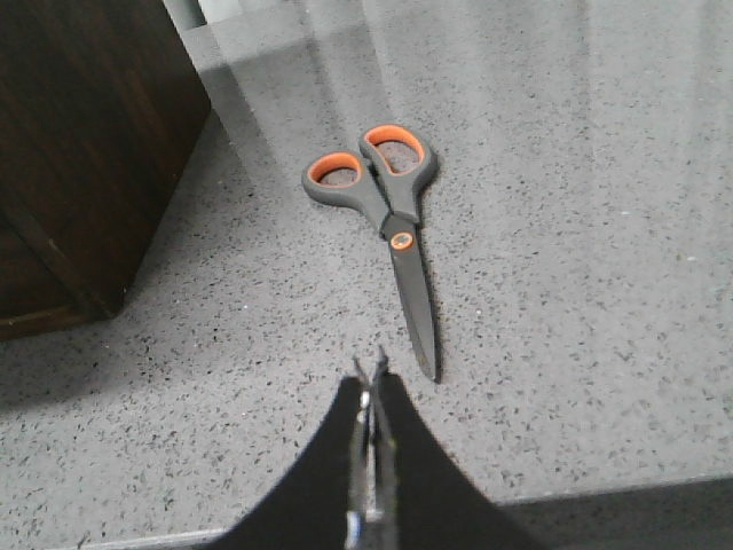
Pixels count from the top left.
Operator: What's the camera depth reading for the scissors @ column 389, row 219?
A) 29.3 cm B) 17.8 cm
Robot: A) 29.3 cm
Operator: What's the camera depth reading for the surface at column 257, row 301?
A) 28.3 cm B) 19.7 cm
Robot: A) 28.3 cm
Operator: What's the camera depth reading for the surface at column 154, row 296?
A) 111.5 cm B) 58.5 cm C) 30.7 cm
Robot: C) 30.7 cm
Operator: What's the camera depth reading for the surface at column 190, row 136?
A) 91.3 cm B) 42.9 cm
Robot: B) 42.9 cm
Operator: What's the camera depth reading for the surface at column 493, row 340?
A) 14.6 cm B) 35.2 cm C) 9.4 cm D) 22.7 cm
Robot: D) 22.7 cm
